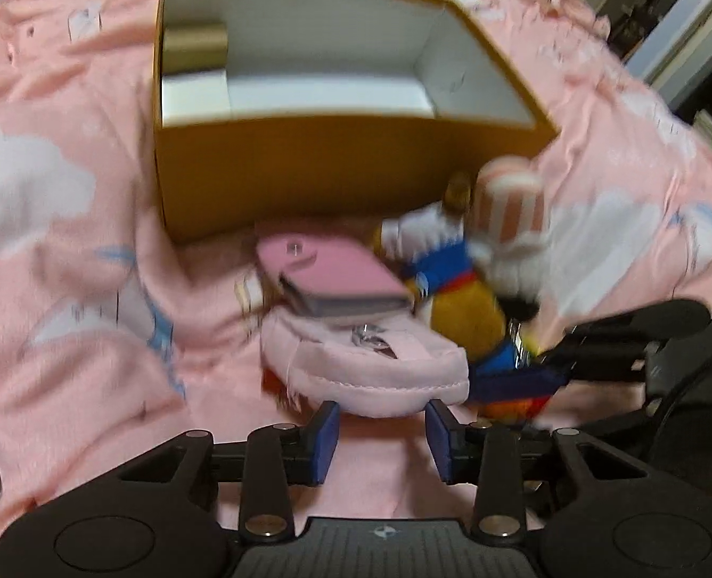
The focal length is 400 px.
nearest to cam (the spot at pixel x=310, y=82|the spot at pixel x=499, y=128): the spot at pixel x=499, y=128
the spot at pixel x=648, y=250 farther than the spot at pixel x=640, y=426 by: 16.6 cm
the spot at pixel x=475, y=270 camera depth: 27.9 cm
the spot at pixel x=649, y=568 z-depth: 3.6 cm
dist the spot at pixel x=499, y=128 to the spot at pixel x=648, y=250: 17.9 cm
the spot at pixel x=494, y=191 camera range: 25.2 cm
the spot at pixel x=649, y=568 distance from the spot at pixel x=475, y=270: 25.3 cm
